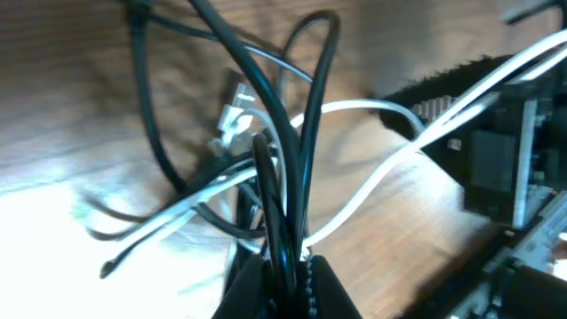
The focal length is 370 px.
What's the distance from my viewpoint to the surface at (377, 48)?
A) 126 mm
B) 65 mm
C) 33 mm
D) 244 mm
D) 244 mm
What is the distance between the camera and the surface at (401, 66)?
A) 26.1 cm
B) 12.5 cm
A) 26.1 cm
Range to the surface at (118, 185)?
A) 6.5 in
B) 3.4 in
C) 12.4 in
A) 6.5 in
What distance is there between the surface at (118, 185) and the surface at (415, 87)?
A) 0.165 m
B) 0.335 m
A) 0.165 m
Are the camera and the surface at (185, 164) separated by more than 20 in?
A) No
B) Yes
A) No
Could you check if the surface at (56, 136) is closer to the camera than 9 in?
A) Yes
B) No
A) Yes
